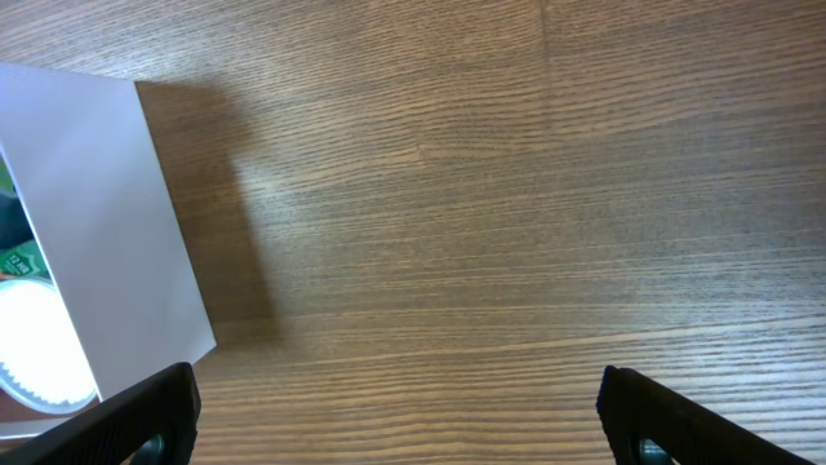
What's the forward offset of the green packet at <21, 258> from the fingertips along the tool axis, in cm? approximately 11.6 centimeters
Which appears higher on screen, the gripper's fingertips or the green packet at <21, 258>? the green packet at <21, 258>
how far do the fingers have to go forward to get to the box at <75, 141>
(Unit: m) approximately 0.147 meters
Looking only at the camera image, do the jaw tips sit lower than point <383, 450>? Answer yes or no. no
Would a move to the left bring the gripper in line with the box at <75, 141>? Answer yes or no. yes
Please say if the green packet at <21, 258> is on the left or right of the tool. left
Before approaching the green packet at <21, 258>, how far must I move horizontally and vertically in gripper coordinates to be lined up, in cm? left by 20.1 centimeters, down by 3.1 centimeters
